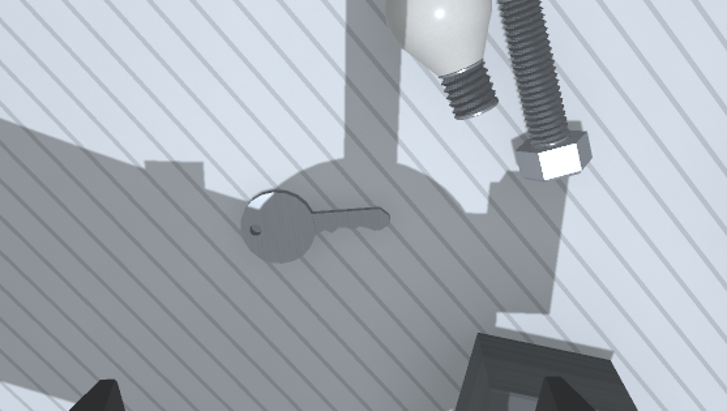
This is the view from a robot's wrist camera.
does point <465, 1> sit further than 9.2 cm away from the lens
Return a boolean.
True
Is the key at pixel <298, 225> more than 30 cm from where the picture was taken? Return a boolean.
False
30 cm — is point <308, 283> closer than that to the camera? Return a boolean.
True
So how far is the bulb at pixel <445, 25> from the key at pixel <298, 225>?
~8.3 cm
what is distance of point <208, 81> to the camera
~23.2 cm
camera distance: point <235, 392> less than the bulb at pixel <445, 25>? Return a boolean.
False
